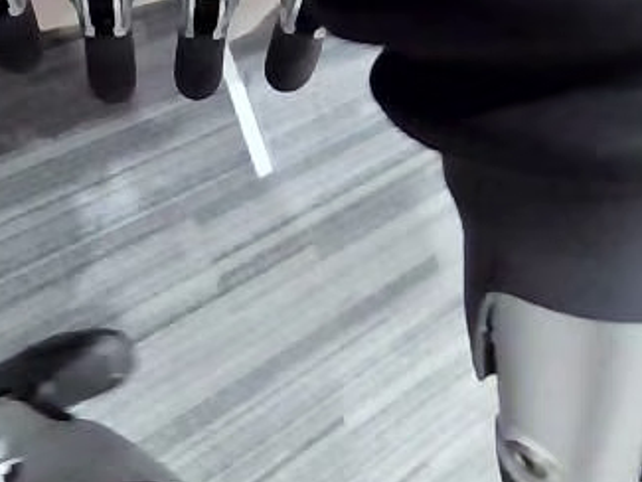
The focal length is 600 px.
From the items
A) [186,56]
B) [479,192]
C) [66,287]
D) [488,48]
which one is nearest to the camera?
[488,48]

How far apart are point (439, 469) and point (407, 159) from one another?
42.1 centimetres

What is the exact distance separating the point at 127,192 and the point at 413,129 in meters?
0.56

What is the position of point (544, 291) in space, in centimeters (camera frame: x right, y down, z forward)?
(3.0, 0.6, 9.0)

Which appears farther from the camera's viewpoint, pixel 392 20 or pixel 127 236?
pixel 127 236

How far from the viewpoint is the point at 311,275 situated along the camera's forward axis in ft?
2.40

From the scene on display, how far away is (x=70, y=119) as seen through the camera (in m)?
0.55

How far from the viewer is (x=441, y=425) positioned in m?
0.87

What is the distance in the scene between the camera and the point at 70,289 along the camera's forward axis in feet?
1.88

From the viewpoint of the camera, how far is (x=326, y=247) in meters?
0.74

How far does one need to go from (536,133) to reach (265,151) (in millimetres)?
623

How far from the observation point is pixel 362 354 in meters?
0.78

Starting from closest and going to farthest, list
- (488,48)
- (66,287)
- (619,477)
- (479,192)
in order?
1. (488,48)
2. (479,192)
3. (619,477)
4. (66,287)

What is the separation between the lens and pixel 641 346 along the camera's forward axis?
9.1cm

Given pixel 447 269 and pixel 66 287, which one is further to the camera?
pixel 447 269

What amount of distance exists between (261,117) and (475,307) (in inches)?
23.34

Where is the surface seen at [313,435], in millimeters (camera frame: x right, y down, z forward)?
(-15, 231, 756)

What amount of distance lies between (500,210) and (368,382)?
733 millimetres

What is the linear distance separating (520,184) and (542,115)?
13mm

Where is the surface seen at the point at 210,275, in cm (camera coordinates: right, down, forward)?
(-12.5, 3.8, 65.8)

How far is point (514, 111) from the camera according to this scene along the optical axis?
0.227 ft

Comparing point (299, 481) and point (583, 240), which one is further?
point (299, 481)

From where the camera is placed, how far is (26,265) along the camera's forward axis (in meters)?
0.55
